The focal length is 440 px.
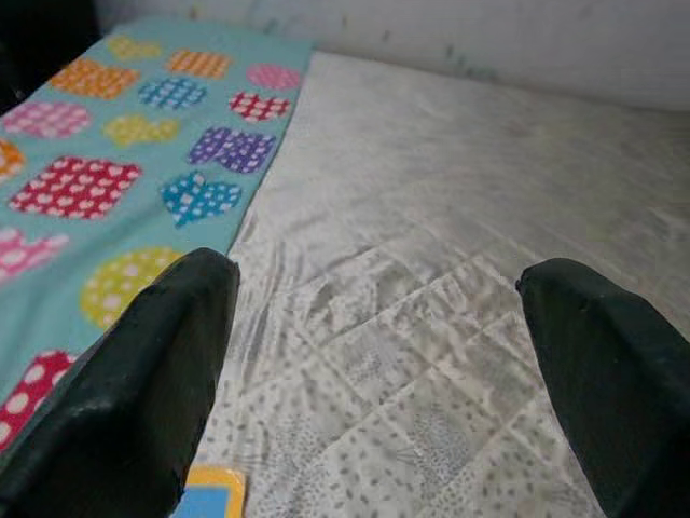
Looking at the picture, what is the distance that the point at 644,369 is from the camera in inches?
2.46

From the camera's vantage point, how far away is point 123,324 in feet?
0.213

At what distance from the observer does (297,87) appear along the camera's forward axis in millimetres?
1004

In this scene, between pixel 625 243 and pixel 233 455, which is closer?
pixel 233 455

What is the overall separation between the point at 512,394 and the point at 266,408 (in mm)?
277

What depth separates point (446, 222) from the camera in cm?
72.6

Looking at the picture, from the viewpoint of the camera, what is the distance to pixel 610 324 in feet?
0.231

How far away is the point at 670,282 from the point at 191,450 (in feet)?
2.747

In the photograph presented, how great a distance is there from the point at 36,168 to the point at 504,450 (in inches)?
28.95

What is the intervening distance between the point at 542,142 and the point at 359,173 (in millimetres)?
493

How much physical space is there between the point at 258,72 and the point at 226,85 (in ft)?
0.349

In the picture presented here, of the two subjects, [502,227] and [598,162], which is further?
[598,162]

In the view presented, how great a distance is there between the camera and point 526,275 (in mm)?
106

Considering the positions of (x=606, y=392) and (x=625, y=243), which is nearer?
(x=606, y=392)

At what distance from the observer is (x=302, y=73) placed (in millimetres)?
1061

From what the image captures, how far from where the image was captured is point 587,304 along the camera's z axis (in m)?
0.077

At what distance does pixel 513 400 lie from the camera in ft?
1.631

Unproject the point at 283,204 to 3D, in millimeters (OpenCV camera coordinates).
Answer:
(-99, -82, 694)

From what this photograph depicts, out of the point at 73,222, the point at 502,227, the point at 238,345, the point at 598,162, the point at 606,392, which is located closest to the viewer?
the point at 606,392

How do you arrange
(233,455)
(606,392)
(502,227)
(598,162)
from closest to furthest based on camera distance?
(606,392) → (233,455) → (502,227) → (598,162)

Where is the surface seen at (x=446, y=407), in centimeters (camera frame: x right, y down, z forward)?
(11.1, 16.5, 48.0)

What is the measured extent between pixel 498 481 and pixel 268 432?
0.230 m

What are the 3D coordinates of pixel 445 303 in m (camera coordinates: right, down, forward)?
(0.135, 0.064, 0.591)
